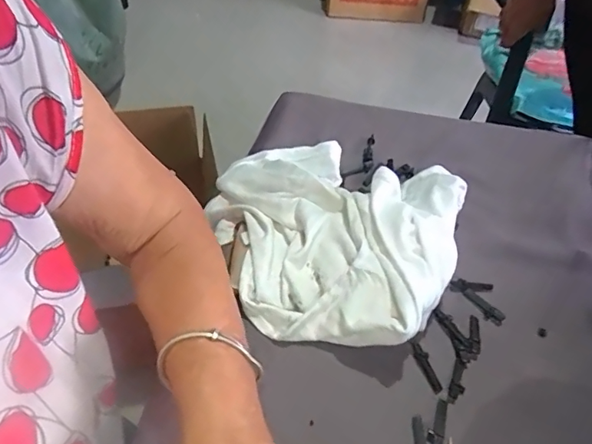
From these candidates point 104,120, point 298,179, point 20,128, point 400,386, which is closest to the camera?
point 20,128

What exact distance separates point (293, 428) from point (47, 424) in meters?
0.14

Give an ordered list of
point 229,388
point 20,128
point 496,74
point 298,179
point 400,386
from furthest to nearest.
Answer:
point 496,74 > point 298,179 > point 400,386 > point 229,388 > point 20,128

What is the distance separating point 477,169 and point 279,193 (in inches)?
8.33

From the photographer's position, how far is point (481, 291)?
390 mm

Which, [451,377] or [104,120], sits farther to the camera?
[451,377]

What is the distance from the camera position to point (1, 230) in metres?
0.23

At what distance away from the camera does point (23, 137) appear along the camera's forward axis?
22.7cm

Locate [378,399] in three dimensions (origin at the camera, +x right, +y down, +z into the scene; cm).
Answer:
(5.5, 11.8, 32.8)

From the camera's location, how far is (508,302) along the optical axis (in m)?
0.38

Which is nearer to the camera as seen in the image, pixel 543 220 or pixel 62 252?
pixel 62 252

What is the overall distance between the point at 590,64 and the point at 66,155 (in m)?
0.76

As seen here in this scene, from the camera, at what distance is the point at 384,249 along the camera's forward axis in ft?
1.15

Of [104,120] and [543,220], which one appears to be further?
[543,220]

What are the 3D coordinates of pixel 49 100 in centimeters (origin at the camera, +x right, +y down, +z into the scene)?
(-11.6, -5.7, 23.1)

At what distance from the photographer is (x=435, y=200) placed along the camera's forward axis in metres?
0.41

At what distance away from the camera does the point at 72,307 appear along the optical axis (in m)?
0.28

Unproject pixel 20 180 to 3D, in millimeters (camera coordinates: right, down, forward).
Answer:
(-129, -20, 230)

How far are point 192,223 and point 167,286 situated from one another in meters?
0.04

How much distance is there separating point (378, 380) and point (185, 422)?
14.5 centimetres

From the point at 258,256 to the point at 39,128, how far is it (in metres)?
0.19

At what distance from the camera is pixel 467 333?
14.28 inches

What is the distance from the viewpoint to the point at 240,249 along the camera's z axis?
1.329ft
